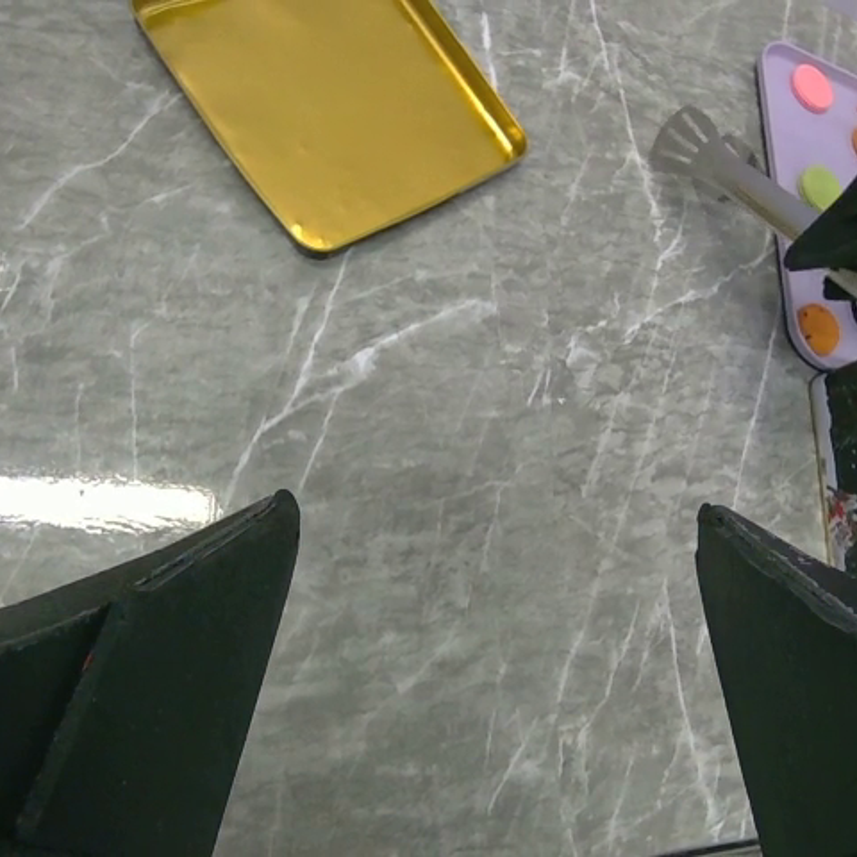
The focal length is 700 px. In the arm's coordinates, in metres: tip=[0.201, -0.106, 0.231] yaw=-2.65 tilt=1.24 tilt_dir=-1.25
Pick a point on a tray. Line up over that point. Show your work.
Tray: at (352, 111)
Spot straight below the gripper: (309, 595)
Error right in the picture ~ -0.008 m (measured parallel to the ground, though from here the point appears right of the landing spot)
Error up in the picture ~ 0.284 m
Picture right, in the arm's axes = (cos(yaw), sin(yaw)) = (cos(-2.65), sin(-2.65)) = (-0.882, -0.472)
Picture up, in the arm's axes = (-sin(yaw), cos(yaw)) = (0.472, -0.882)
Move = error right * picture right + error up * picture up = -0.008 * (-0.882, -0.472) + 0.284 * (0.472, -0.882) = (0.141, -0.247) m
Goal = tip + move = (0.201, -0.106) + (0.141, -0.247) = (0.342, -0.353) m
Distance to move = sqrt(0.141**2 + (-0.247)**2) = 0.284 m
Lined up before the move (within 0.02 m)? 0.284 >= 0.02, so no
